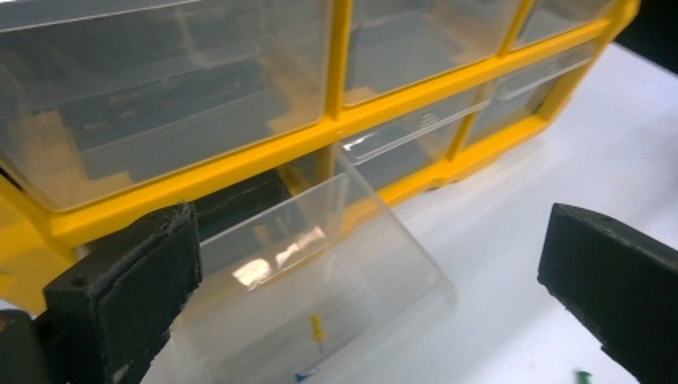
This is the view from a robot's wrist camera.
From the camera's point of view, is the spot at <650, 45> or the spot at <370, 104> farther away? spot at <650, 45>
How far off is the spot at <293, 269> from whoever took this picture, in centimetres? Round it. 25
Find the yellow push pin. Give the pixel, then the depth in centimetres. <317, 327>, 23 centimeters
